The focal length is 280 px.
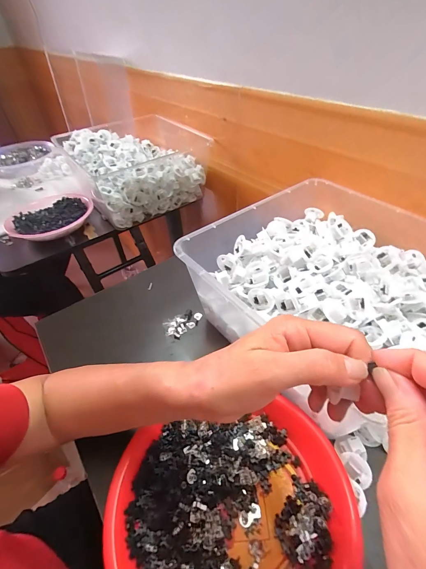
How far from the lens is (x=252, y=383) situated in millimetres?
165

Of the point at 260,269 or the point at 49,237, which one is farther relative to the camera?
the point at 49,237

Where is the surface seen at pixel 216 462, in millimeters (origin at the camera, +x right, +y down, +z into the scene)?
(4, 190, 304)

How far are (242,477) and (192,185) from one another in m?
0.606

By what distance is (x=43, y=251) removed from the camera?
0.643 meters

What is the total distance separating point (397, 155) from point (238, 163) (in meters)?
0.321

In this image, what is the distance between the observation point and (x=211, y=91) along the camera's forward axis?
1.906 feet

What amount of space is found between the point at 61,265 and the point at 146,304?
503 mm

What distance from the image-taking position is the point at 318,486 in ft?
0.950

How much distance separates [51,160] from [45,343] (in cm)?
64.7

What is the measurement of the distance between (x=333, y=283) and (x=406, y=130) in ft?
0.709

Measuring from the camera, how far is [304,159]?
501mm

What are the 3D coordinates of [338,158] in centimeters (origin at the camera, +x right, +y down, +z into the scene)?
(20.2, -20.3, 45.8)

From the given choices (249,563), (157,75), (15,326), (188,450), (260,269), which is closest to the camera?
(249,563)

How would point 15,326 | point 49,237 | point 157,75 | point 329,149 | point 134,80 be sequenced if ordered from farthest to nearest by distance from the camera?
point 15,326
point 134,80
point 157,75
point 49,237
point 329,149

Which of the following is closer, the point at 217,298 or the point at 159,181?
the point at 217,298

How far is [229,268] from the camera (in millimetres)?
429

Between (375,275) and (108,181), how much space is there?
53.6cm

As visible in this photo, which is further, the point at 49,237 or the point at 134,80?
the point at 134,80

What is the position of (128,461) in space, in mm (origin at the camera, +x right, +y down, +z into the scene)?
(-89, 188, 302)

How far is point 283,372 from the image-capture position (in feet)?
0.529

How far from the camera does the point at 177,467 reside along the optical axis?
306mm

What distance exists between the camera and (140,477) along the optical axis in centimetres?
29.6
